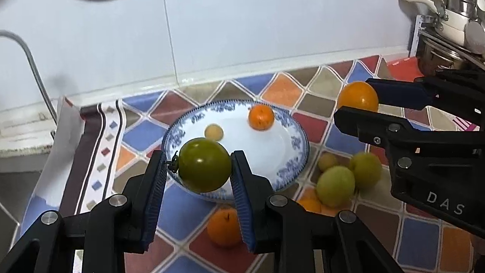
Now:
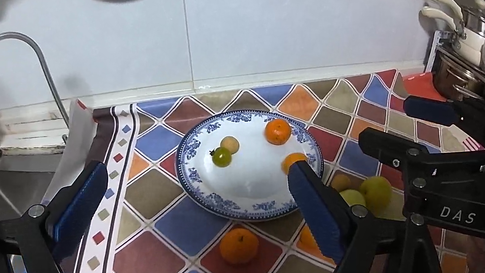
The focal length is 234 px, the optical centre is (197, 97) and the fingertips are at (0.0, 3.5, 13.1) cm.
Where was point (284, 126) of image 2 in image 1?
[266, 112]
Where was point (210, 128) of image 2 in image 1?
[194, 119]
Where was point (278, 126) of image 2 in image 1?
[260, 111]
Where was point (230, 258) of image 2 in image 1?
[219, 240]
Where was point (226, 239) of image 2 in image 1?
[213, 221]
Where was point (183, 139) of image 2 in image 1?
[168, 130]
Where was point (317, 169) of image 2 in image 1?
[303, 150]
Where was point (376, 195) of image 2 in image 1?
[365, 171]
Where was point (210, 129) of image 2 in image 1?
[195, 119]
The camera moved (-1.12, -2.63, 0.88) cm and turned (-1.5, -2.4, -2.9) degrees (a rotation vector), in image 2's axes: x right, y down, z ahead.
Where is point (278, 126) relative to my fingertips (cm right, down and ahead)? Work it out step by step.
In image 1: (260, 111)
Lens distortion: small
With the camera's turn undone = (260, 111) rotated by (1.5, 2.4, 2.9) degrees = (270, 108)
Shift in y = 108 − 126 = -18 px
Pixels from centre = 108 − 97 = 11 px
Depth = (focal length × move down − pixels from centre × move ahead) / shift = (234 × (-2.63) − 11 × 0.88) / (-18) = (-615.42 − 9.68) / (-18) = -625.1 / (-18) = 34.7 cm
Right of the camera ≈ 12.5 cm
Down from the camera ≈ 4.5 cm
Offset = (right, down, depth) − fingertips = (12.5, 4.5, 34.7) − (0.0, 3.5, 13.1) = (12.5, 1.0, 21.6) cm
If I closed now, would that point be between the fingertips? no
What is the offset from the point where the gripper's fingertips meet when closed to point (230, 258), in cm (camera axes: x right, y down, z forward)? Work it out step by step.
In image 1: (219, 240)
Lens distortion: too large to triangulate
Depth by eye ≈ 19.6 cm
Right of the camera ≈ 3.4 cm
Down from the camera ≈ 16.4 cm
Offset = (right, down, depth) − fingertips = (3.4, 16.4, 19.6) − (0.0, 3.5, 13.1) = (3.4, 12.9, 6.5) cm
If I closed now, would that point be between the fingertips? no
